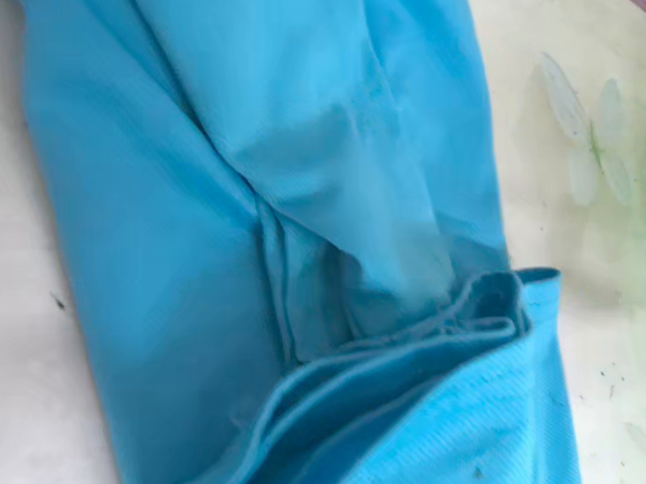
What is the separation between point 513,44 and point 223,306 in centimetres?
22.7

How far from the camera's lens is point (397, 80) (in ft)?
0.79

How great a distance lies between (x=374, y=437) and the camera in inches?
6.03

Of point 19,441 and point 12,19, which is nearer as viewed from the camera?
point 19,441

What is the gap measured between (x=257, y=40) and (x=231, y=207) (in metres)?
0.05

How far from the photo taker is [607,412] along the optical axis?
12.59 inches

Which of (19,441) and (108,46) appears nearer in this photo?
(19,441)

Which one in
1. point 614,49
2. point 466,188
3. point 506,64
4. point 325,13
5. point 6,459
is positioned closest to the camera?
point 6,459

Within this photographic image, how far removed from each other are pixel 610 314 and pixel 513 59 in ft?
0.49

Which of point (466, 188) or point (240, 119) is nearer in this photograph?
point (240, 119)

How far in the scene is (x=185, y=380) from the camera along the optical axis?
165mm

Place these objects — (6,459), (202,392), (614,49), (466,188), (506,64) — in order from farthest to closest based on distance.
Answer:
(614,49), (506,64), (466,188), (202,392), (6,459)

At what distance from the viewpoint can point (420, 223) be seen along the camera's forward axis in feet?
0.71

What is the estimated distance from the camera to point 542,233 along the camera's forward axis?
0.31 m

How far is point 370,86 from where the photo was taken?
224 mm

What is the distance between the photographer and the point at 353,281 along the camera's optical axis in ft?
0.63

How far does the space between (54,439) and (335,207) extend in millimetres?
96

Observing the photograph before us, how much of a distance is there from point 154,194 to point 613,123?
1.076ft

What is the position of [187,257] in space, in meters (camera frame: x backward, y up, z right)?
(-0.172, -0.005, -0.036)

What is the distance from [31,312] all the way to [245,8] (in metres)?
0.10

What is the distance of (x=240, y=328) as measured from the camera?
179 millimetres

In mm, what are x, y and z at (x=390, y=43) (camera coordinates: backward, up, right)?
(-241, 70, 28)

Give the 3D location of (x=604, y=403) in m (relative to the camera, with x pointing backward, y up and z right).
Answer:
(-0.318, -0.087, 0.163)
